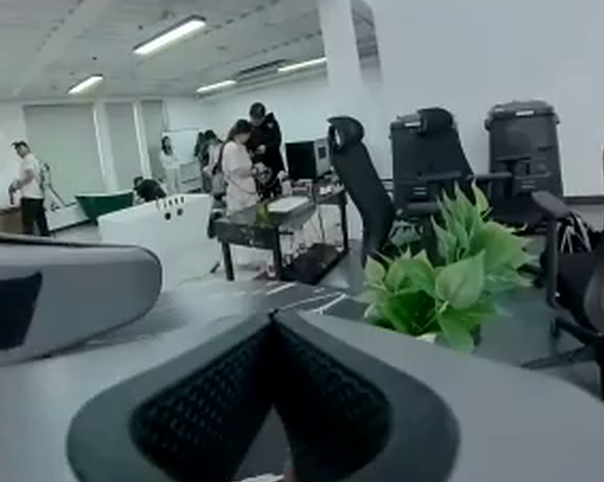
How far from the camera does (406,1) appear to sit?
2910mm

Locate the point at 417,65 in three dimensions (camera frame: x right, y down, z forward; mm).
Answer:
(1321, -1885, 3115)

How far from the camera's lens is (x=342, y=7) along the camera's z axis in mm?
2535

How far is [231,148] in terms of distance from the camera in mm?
3210

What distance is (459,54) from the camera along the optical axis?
286.0cm

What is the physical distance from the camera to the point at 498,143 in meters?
2.455

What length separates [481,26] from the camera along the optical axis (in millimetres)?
2649

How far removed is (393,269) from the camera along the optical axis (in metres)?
0.475

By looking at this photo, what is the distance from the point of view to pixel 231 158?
3209 millimetres

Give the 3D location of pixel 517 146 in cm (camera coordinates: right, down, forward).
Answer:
(182.5, -70.6, 237.0)

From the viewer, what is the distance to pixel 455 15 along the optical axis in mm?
2727
